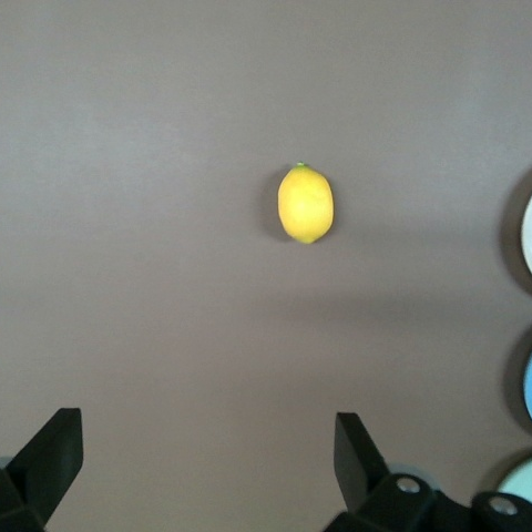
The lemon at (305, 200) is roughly 0.06 metres across.
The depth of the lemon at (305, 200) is 0.48 metres.
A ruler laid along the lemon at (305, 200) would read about 0.09 metres.
